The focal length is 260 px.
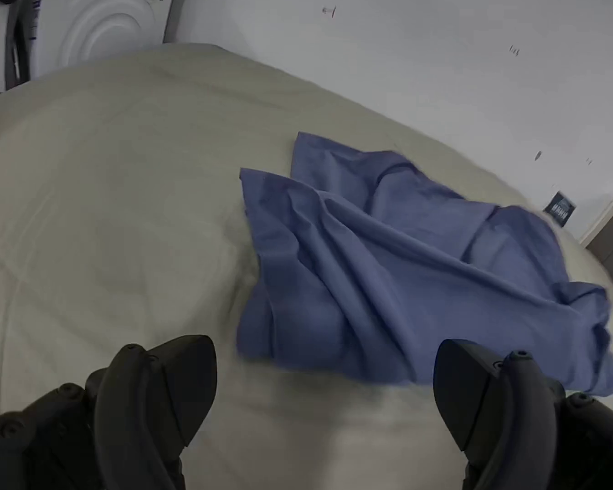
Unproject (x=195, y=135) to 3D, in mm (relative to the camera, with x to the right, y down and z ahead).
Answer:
(-136, -129, 276)

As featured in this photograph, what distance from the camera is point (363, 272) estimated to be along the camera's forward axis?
14.5 centimetres

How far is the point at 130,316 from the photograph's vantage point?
130mm

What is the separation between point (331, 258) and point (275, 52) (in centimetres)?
95.2

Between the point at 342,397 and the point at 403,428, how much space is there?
4.7 centimetres

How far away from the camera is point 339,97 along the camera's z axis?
701 millimetres

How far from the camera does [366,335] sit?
0.13m

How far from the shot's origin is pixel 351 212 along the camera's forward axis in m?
0.18

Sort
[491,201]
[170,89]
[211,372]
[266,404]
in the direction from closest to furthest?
1. [211,372]
2. [266,404]
3. [170,89]
4. [491,201]

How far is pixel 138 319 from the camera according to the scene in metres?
0.13

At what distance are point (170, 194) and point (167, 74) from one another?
0.39m

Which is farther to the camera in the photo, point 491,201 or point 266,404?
point 491,201

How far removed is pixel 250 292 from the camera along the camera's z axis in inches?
6.61

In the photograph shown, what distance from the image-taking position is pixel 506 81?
600 mm

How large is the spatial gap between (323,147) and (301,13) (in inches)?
29.78

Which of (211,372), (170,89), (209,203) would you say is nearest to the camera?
(211,372)

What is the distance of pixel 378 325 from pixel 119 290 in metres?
0.16

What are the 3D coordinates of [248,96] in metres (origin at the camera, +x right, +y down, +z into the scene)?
(-0.114, -0.273, 0.422)

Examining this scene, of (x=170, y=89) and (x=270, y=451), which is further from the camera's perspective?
(x=170, y=89)

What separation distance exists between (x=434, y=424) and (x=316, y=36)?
40.31 inches

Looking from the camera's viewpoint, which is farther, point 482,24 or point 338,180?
point 482,24

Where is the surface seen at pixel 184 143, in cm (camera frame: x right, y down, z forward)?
(-14.0, -11.2, 25.8)

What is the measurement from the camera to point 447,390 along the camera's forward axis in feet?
0.27
